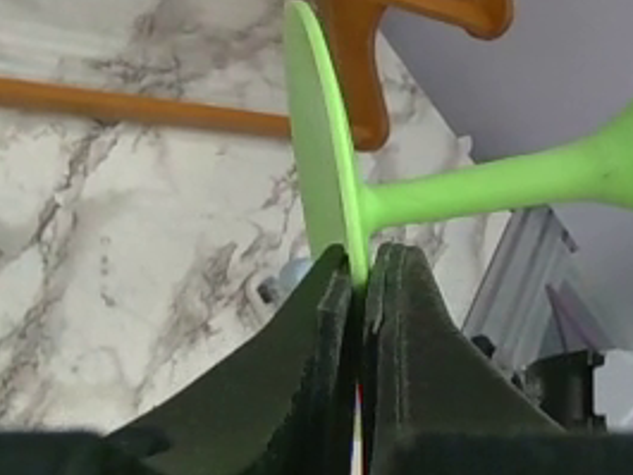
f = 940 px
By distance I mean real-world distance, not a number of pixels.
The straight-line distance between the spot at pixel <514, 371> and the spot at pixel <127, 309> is 15.5 inches.
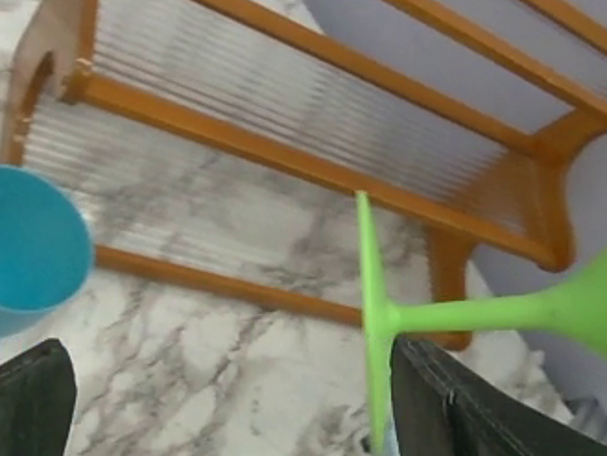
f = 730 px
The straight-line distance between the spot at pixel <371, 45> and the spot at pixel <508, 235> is 12.8 inches.
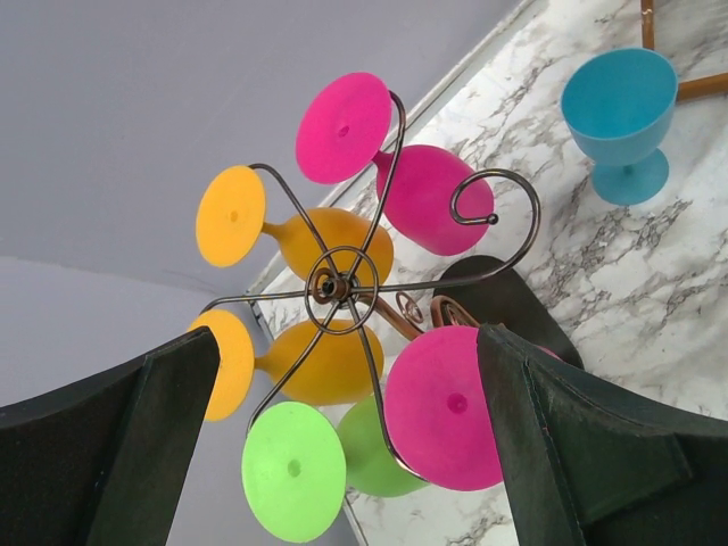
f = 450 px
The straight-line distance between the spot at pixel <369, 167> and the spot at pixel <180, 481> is 25.2 inches.
